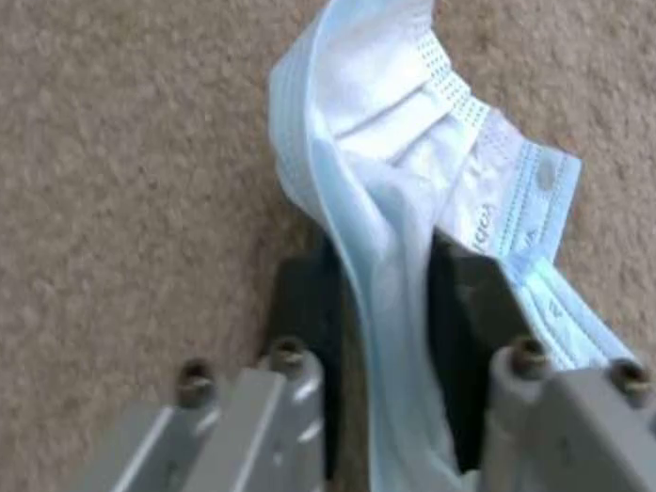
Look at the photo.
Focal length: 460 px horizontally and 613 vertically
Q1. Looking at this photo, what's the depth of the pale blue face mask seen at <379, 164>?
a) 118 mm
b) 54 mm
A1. a

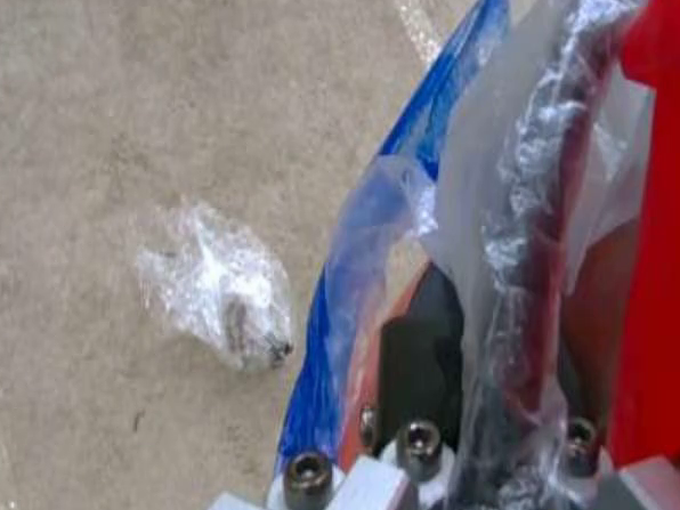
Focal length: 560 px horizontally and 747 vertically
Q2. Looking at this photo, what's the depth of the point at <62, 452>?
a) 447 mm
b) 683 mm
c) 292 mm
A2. a

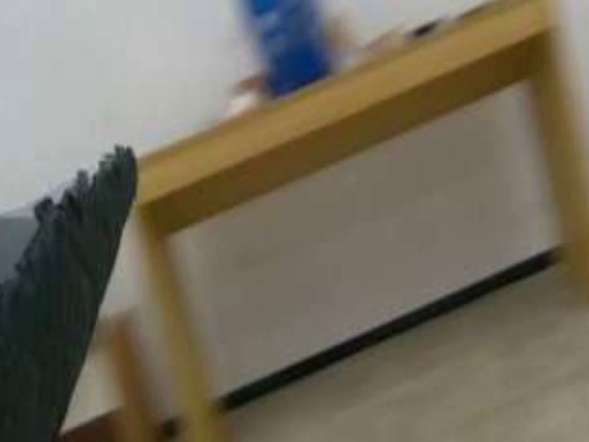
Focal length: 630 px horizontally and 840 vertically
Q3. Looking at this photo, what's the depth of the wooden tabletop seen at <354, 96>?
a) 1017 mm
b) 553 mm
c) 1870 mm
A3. c

